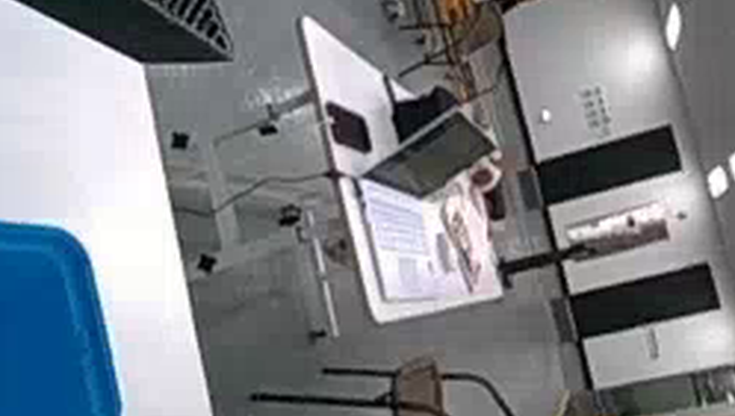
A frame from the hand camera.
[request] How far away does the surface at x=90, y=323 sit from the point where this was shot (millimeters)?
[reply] 416 millimeters
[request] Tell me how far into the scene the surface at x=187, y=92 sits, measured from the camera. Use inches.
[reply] 84.0 inches
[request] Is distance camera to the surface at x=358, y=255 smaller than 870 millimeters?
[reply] no
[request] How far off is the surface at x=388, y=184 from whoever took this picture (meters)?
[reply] 1.346 meters
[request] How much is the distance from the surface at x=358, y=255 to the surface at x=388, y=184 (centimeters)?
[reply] 24.1 centimeters
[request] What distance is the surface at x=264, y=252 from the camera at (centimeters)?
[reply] 134.0 centimeters
